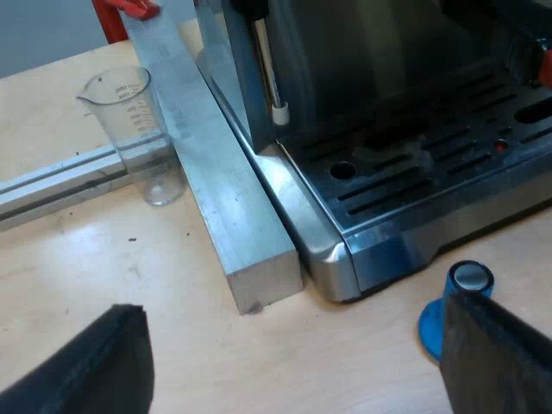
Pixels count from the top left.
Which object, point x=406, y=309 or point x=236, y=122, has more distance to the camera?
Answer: I think point x=236, y=122.
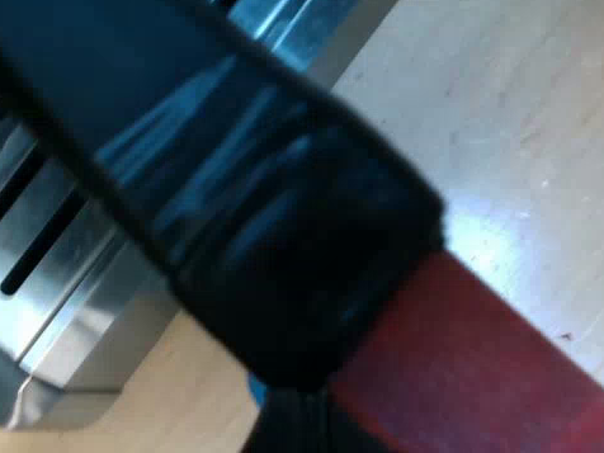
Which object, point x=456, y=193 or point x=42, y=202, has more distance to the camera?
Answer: I think point x=456, y=193.
